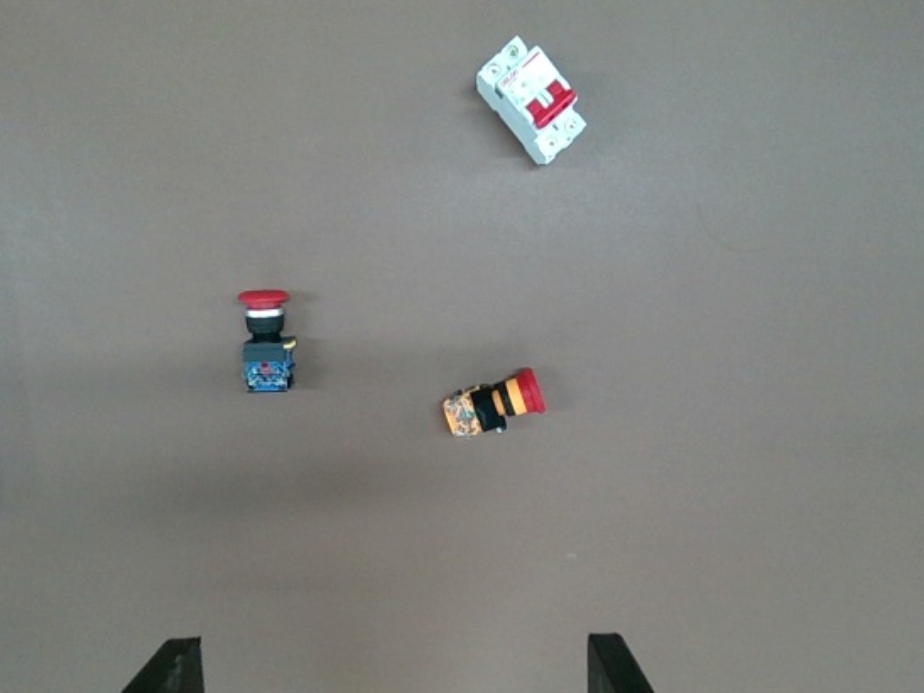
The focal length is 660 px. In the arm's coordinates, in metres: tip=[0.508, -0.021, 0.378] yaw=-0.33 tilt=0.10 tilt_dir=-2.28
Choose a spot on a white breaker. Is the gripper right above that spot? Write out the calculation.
White breaker: at (519, 83)
Where the gripper would land: (437, 383)
Gap right in the image ≈ 0.060 m
Gap up in the image ≈ 0.212 m
Image right, in the arm's axes = (cos(yaw), sin(yaw)) = (cos(-0.33), sin(-0.33)) = (0.946, -0.324)
Image up, in the arm's axes = (-sin(yaw), cos(yaw)) = (0.324, 0.946)
Move = gap right × image right + gap up × image up = 0.060 × (0.946, -0.324) + 0.212 × (0.324, 0.946) = (0.125, 0.181) m
Target = tip + move = (0.508, -0.021) + (0.125, 0.181) = (0.633, 0.160) m
Length of the move = √(0.125² + 0.181²) = 0.220 m
Lined up (within 0.02 m)? 0.220 ≥ 0.02, so no
